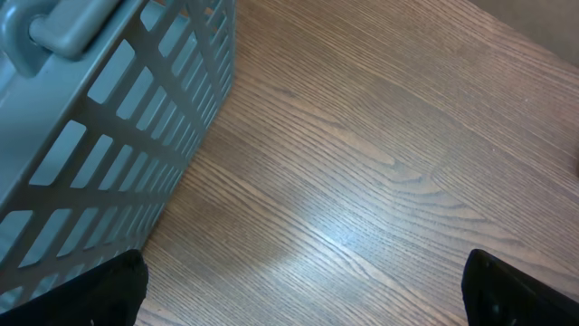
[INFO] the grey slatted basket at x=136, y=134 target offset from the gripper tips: 0.077m to the left / 0.020m up / 0.068m forward
